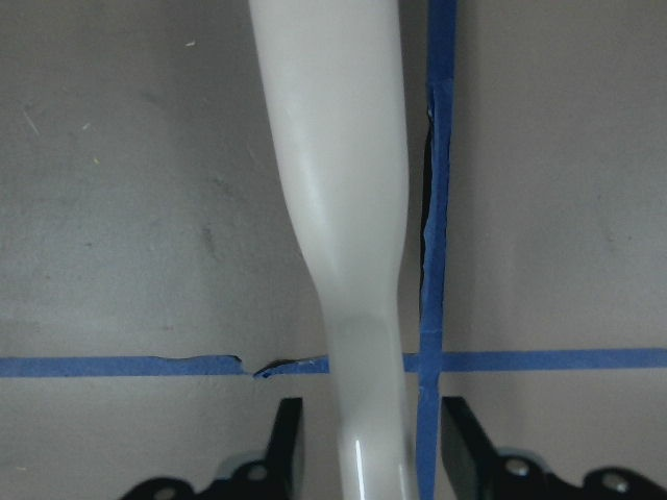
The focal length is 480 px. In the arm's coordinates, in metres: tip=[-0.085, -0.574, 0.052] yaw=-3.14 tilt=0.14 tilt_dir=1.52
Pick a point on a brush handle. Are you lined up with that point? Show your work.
Brush handle: at (329, 52)
Going straight down, the gripper lands at: (371, 425)
Offset right in the image ≈ -0.011 m
Offset up in the image ≈ 0.116 m
Image right, in the arm's axes = (cos(yaw), sin(yaw)) = (cos(-3.14), sin(-3.14)) = (-1.000, -0.002)
Image up, in the arm's axes = (-sin(yaw), cos(yaw)) = (0.002, -1.000)
Move = offset right × image right + offset up × image up = -0.011 × (-1.000, -0.002) + 0.116 × (0.002, -1.000) = (0.011, -0.116) m
New position = tip + move = (-0.085, -0.574) + (0.011, -0.116) = (-0.074, -0.690) m
Distance to move = √(0.011² + (-0.116)²) = 0.117 m
Lined up (within 0.02 m)? 0.117 ≥ 0.02, so no
